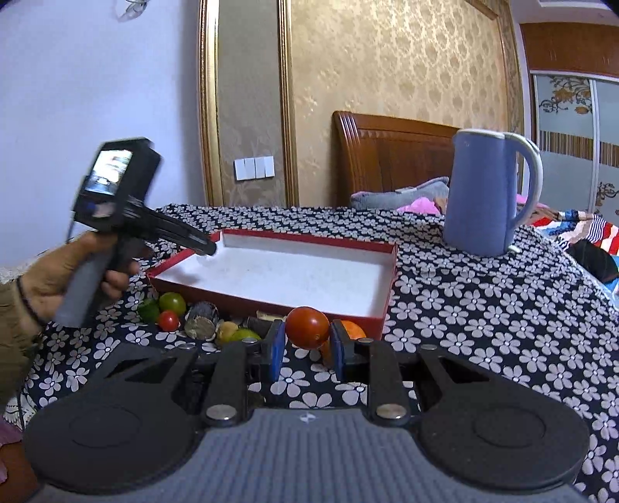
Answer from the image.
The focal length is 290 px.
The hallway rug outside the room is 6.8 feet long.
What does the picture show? A gripper holds a red tomato-like item near a red-rimmed white tray on a floral cloth, with a blue pitcher, assorted produce and a hand holding another gripper device nearby.
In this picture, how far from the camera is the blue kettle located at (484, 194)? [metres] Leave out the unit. 0.438
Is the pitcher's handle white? Yes, it is white.
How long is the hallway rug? 6.8 feet
